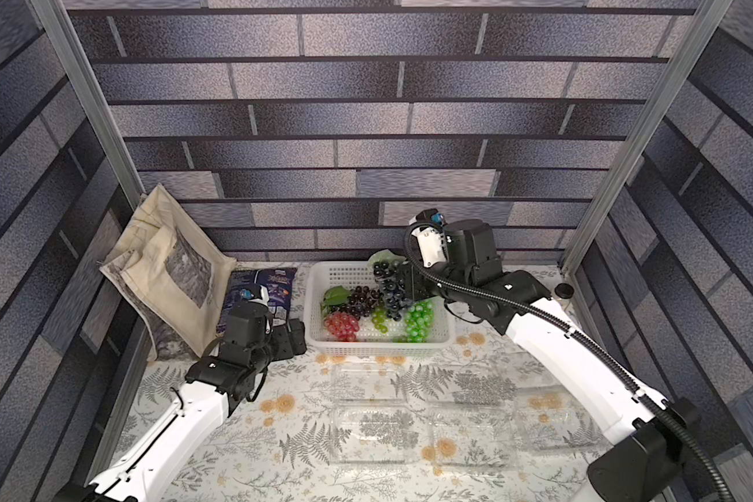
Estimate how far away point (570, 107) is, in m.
0.929
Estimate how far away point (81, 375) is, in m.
0.875
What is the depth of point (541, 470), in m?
0.864
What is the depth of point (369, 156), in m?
1.018
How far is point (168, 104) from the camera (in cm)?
91.2
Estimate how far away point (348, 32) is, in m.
0.818
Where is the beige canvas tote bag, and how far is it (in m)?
(173, 278), 0.960 m
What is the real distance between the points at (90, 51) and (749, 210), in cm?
124.0
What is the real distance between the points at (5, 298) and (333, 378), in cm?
63.4
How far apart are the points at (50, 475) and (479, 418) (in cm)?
86.6
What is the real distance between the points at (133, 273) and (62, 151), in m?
0.266
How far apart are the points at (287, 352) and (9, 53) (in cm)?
67.2
